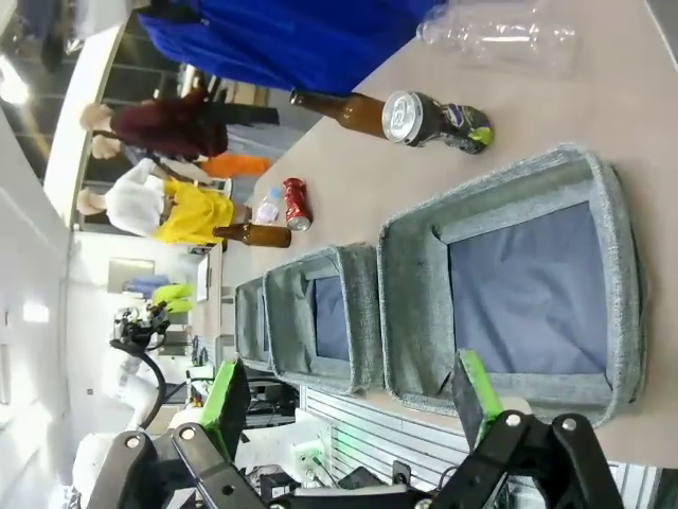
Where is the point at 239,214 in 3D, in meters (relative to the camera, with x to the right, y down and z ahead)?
(-0.724, -0.348, 2.702)

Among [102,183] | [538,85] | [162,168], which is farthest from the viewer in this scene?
[102,183]

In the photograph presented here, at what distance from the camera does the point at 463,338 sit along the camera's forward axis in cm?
44.0

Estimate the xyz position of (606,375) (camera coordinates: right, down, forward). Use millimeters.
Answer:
(237, 100, 273)

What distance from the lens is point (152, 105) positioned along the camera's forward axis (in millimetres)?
1739

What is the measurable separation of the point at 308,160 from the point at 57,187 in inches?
198.72

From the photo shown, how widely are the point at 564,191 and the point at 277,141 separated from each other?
234.6 centimetres

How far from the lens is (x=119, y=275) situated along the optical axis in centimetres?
512.2

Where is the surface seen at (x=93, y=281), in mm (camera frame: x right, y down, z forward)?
(-3649, 277, 4876)

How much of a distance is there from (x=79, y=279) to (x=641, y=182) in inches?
240.18

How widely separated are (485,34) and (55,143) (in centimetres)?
541.9

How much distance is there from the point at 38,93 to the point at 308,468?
522.8 centimetres

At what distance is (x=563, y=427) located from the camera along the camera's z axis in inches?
3.65

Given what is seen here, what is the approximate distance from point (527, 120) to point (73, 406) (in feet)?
19.194

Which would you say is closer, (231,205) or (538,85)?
(538,85)

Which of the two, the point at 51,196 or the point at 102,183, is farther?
the point at 102,183

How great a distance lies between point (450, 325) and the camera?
45.7 cm

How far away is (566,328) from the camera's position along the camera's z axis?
0.321 metres

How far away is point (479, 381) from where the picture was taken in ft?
0.402

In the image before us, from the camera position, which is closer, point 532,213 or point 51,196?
point 532,213

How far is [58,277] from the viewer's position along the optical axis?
4173mm

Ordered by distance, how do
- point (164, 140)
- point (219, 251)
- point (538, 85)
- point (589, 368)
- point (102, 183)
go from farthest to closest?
point (102, 183)
point (219, 251)
point (164, 140)
point (538, 85)
point (589, 368)

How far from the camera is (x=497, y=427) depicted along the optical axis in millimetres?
98
